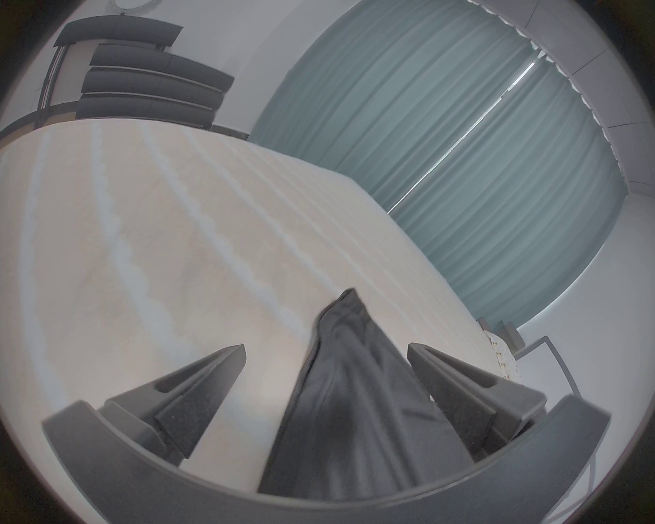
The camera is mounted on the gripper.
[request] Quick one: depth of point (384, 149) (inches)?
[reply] around 46.6 in
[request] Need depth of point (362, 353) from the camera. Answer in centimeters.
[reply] around 13.7 cm
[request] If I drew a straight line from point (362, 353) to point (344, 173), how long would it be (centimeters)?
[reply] around 148.6 cm
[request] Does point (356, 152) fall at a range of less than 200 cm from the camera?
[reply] yes
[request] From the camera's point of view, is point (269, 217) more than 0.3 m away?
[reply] no
